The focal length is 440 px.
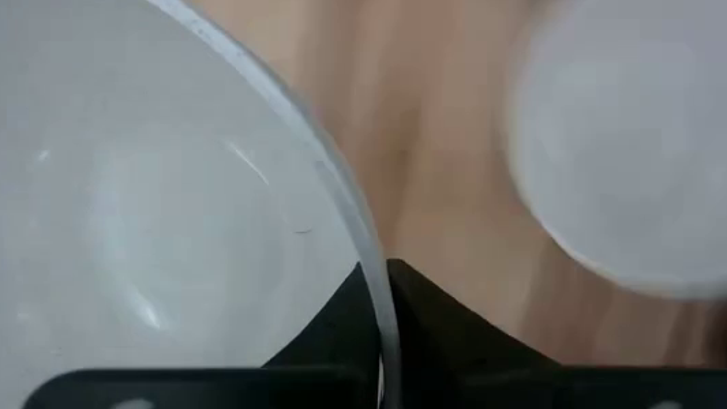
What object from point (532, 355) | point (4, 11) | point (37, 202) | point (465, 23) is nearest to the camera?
point (532, 355)

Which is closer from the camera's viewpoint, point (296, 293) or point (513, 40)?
point (296, 293)

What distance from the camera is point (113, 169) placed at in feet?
0.415

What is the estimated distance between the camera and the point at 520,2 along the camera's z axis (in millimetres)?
258

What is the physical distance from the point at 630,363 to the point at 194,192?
284 mm

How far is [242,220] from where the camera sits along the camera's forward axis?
0.128 m

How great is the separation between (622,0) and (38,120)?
29.1cm

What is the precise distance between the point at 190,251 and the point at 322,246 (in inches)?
1.77

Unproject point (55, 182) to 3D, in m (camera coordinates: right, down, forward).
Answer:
(-0.092, -0.007, 0.125)

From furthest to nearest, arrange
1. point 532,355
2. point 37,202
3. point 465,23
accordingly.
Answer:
point 465,23, point 37,202, point 532,355

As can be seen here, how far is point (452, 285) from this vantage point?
0.278 m

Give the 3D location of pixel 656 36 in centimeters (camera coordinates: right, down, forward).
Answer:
(16.7, -9.6, 25.9)

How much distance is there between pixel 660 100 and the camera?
0.864ft

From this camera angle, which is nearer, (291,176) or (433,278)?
(291,176)

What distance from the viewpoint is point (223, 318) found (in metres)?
0.139

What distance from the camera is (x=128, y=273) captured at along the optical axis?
0.137 metres

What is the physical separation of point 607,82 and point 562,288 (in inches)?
4.91

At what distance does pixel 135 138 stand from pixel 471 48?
0.666 feet

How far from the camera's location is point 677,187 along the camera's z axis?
0.882 ft

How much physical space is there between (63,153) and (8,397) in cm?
7.8

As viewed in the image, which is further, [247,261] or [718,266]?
[718,266]

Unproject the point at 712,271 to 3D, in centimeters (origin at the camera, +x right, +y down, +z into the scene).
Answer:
(20.8, 4.0, 27.4)

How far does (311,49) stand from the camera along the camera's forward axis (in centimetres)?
26.3
